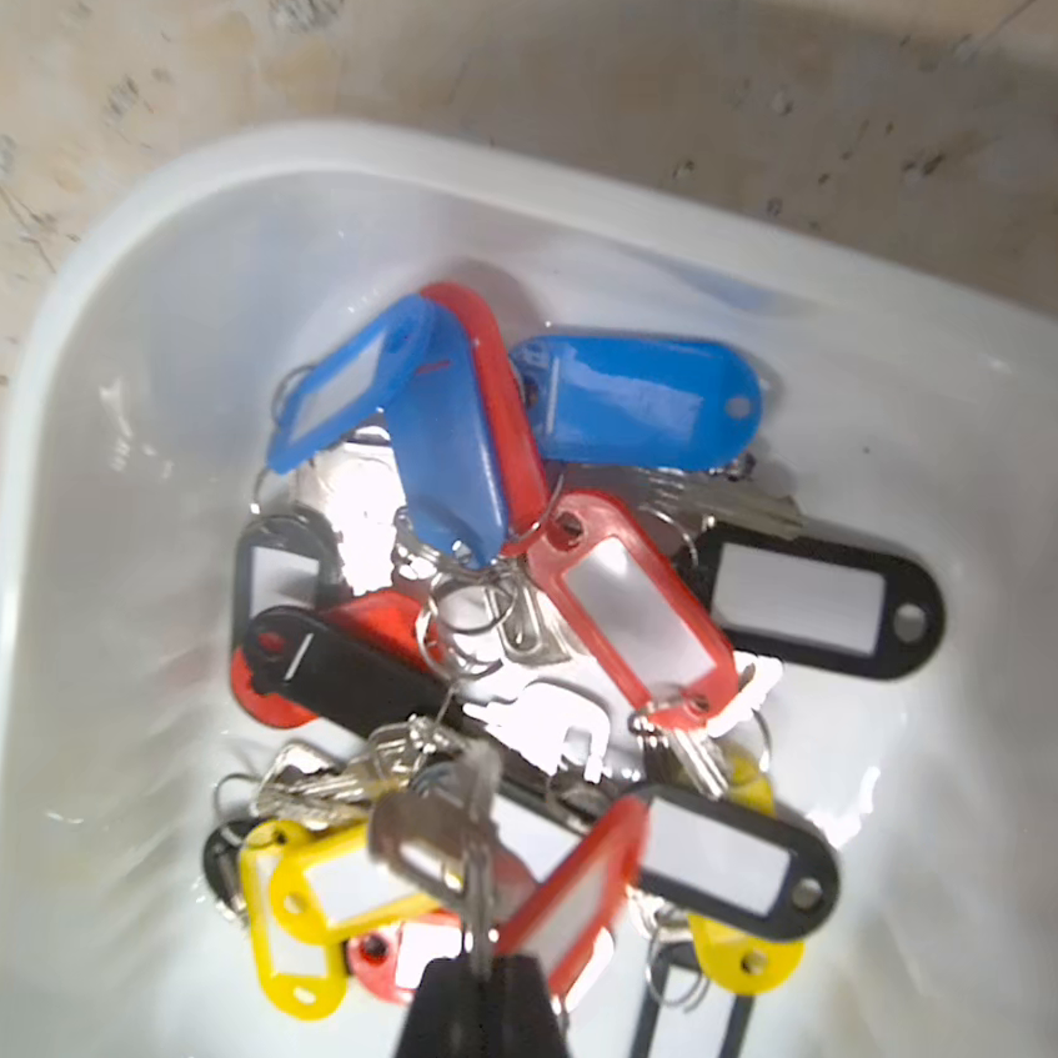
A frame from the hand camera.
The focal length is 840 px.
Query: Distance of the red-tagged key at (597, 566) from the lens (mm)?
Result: 154
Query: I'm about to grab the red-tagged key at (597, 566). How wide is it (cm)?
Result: 2.1
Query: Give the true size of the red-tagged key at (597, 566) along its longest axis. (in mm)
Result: 47
